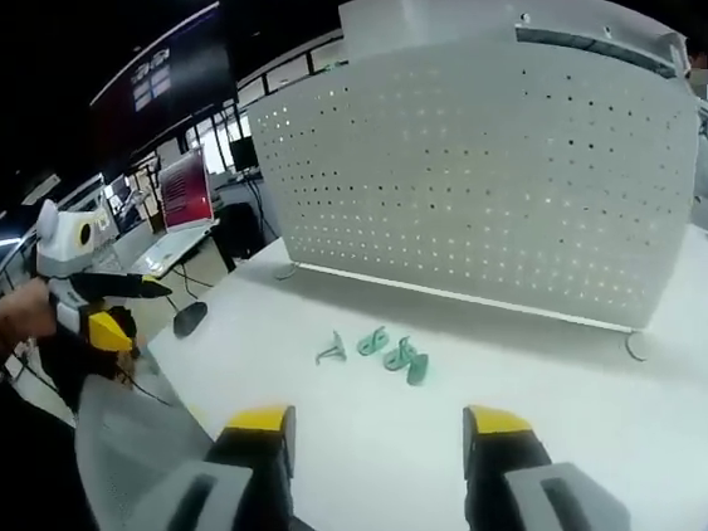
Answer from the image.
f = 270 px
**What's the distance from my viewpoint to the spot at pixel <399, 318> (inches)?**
It's roughly 15.5 inches from the lens.

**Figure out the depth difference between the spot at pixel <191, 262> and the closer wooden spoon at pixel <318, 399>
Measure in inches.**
This image doesn't seem to have a wooden spoon in it.

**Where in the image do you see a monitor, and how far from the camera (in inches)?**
<185, 188>, 28.1 inches

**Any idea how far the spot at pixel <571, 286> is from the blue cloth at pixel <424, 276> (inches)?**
I can't see the blue cloth here.

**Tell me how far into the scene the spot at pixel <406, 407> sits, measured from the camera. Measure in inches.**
It's 10.5 inches away.

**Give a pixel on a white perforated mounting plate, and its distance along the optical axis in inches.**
<486, 164>, 10.8 inches

